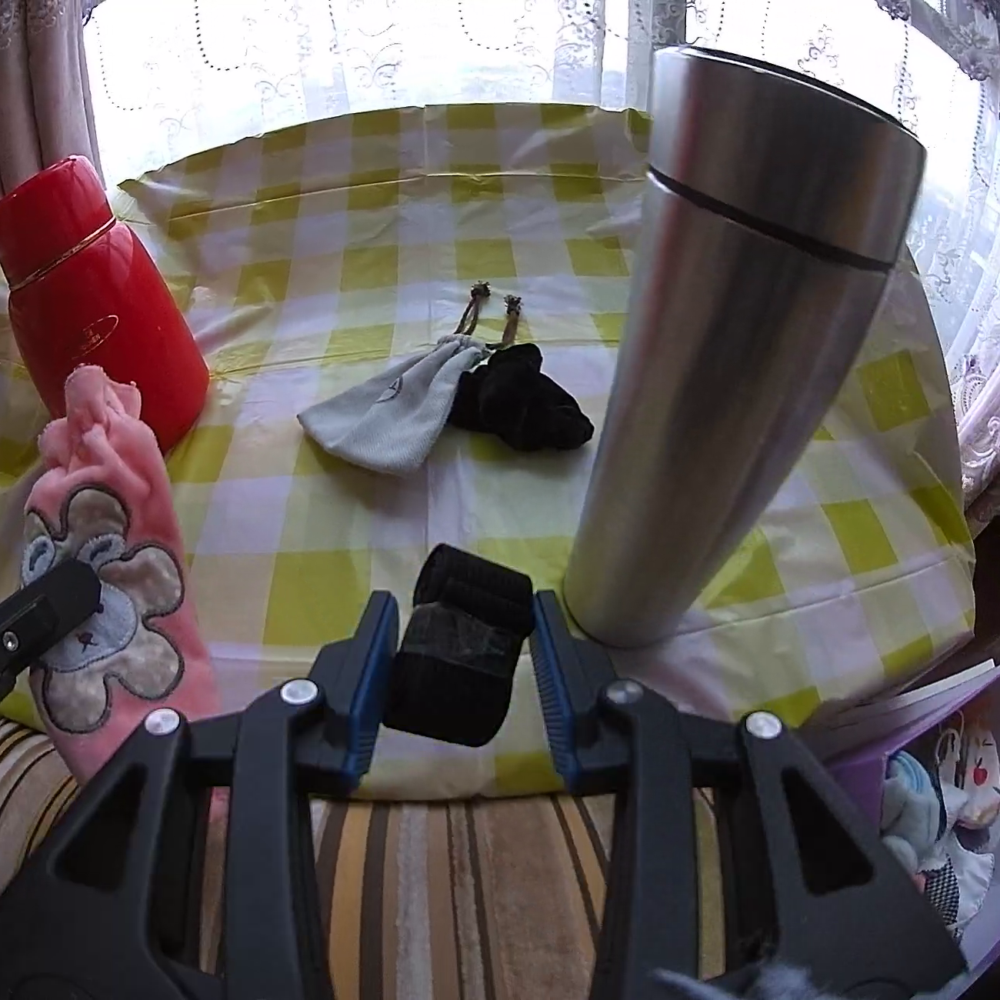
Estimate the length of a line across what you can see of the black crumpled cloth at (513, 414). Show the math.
Real size ≈ 6.4 cm
Endpoints: (479, 366), (539, 449)
Size in the image = √((539 - 479)² + (449 - 366)²) = 102 px
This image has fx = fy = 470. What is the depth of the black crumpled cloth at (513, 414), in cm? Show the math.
Distance = focal length · real size / size in the image = 470 · 6.4 / 102 = 29.5 cm
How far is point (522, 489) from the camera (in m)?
0.269
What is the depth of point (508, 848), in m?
0.139
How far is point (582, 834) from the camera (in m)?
0.142
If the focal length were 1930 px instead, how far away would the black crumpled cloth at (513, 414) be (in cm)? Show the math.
Distance = focal length · real size / size in the image = 1930 · 6.4 / 102 = 121.1 cm
